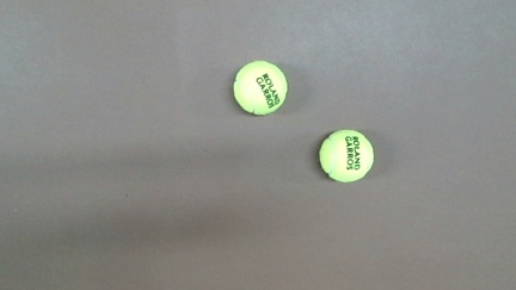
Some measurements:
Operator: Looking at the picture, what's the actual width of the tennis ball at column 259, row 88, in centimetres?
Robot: It's about 6.8 centimetres across.
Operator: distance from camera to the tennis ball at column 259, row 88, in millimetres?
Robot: Roughly 572 millimetres from the viewpoint.
